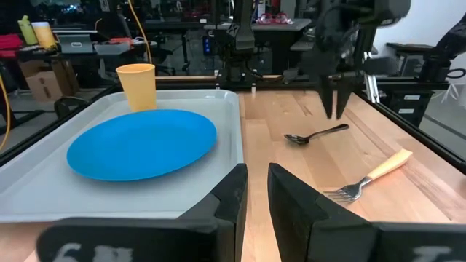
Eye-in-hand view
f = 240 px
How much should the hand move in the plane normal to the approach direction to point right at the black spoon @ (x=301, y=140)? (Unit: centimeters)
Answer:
Shift 11.2 centimeters to the right and 10.7 centimeters down.
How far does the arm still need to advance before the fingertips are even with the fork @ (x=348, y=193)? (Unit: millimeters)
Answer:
The fork @ (x=348, y=193) is 177 millimeters ahead.
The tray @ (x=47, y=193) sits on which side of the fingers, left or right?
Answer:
Going by the photo, left.
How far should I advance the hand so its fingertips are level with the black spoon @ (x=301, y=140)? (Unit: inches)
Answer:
Looks like 12.2 inches.
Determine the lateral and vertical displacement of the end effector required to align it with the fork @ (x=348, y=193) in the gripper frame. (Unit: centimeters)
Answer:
To center the fork @ (x=348, y=193) on the tool axis, the gripper moves 14.4 centimeters to the right and 13.1 centimeters down.
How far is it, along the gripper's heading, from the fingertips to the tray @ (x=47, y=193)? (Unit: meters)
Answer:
Around 0.176 meters to go.
